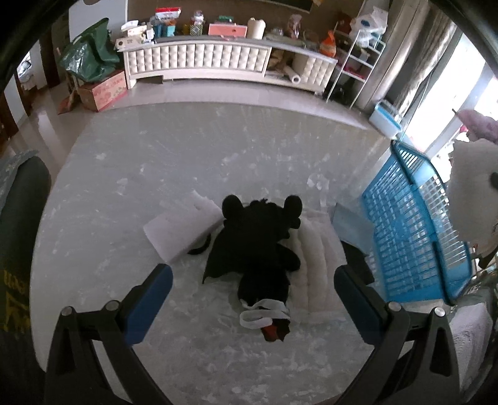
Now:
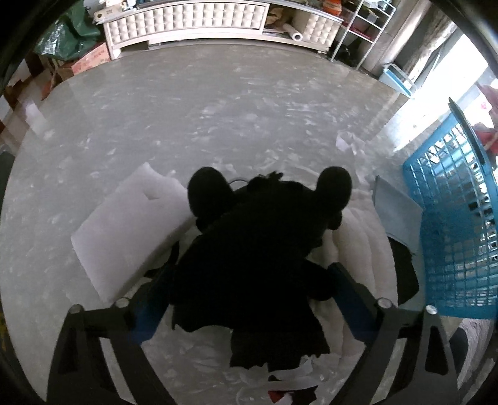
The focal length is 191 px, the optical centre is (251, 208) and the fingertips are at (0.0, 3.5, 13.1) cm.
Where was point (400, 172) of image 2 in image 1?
[360, 199]
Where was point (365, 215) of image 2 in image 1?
[321, 225]
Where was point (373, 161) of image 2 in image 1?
[335, 192]
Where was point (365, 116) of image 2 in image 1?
[335, 161]
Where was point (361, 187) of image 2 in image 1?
[322, 209]
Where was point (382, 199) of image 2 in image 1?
[339, 217]
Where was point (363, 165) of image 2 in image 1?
[326, 195]
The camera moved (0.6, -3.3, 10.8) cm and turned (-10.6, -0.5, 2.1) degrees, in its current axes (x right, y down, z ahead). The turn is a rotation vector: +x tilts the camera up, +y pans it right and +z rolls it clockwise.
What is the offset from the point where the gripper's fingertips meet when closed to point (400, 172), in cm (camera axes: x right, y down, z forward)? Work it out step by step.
Match in image 1: (360, 199)
Lens distortion: too large to triangulate
Depth by eye ≈ 17.8 cm
Right of the camera ≈ 18.3 cm
Down from the camera ≈ -4.4 cm
Offset = (right, down, depth) - fingertips = (18.3, -4.4, 17.8) - (0.0, 3.5, 13.1) = (18.3, -7.9, 4.7) cm
Between the fingers? no
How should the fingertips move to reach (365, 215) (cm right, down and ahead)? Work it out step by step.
Match in image 1: (321, 225)
Lens distortion: too large to triangulate
Depth by eye ≈ 13.8 cm
Right of the camera ≈ 9.4 cm
Down from the camera ≈ 0.5 cm
Offset = (right, down, depth) - fingertips = (9.4, 0.5, 13.8) - (0.0, 3.5, 13.1) = (9.4, -3.0, 0.7) cm
Between the fingers? no
